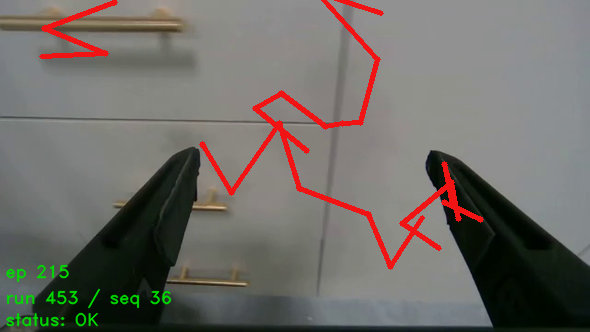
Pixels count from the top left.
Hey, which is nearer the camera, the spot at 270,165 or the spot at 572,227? the spot at 270,165
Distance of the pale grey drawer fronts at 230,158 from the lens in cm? 36.5 centimeters
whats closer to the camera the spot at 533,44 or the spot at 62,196 the spot at 533,44
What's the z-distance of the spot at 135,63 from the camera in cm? 27.7 centimeters
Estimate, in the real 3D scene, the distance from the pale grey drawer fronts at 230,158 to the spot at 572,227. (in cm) 52.1 centimeters
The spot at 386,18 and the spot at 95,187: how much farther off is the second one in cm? 17.1 centimeters
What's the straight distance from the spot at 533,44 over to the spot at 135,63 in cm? 35.2 centimeters
